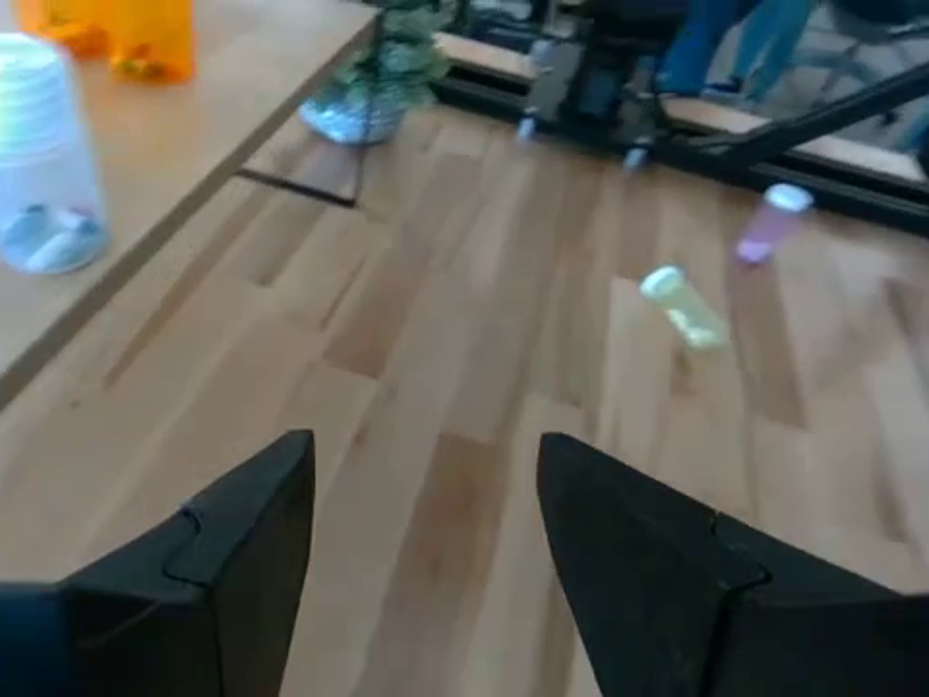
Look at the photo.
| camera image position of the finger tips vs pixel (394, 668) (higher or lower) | higher |
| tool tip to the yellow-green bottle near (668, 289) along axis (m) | 0.341 |
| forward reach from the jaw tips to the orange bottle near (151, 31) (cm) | 21.0 |
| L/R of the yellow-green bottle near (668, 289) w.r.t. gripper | right |
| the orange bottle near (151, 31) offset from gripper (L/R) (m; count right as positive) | -0.112 |
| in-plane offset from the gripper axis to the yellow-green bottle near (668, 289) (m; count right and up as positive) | (0.194, -0.054) |
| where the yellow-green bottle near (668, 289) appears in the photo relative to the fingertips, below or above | above |
